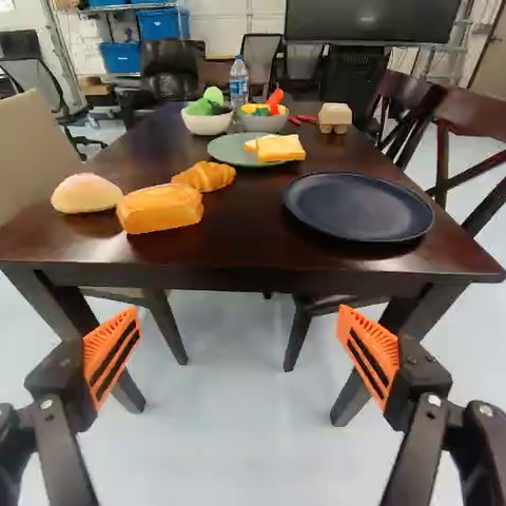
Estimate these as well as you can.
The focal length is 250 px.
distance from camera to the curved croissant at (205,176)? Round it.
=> 50 centimetres, roughly.
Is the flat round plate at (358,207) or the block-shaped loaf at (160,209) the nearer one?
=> The block-shaped loaf is in front.
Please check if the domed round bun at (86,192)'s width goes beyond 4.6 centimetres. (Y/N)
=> Y
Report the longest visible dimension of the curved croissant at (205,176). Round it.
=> Estimated 13 centimetres.
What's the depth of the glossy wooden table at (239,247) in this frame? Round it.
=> The glossy wooden table at (239,247) sits about 38 centimetres away.
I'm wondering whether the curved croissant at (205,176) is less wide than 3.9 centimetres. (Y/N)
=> N
